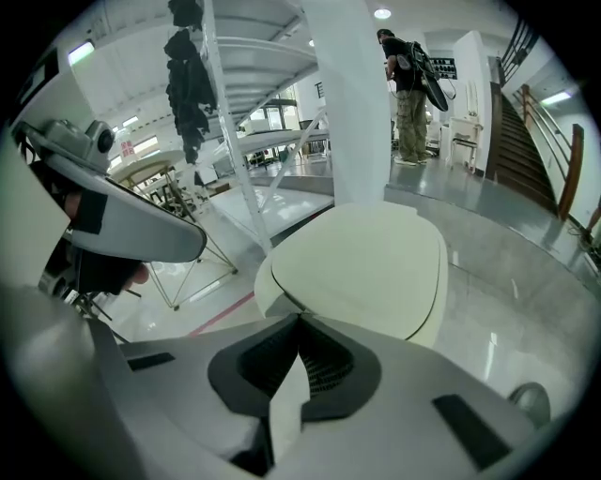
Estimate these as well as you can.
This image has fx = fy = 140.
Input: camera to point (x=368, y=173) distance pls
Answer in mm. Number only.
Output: 544
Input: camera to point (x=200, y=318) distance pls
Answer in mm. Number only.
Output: 541
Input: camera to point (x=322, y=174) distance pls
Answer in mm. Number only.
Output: 987
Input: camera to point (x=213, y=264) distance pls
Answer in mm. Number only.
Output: 878
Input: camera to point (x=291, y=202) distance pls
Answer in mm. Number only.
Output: 953
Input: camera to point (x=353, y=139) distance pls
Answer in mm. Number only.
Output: 499
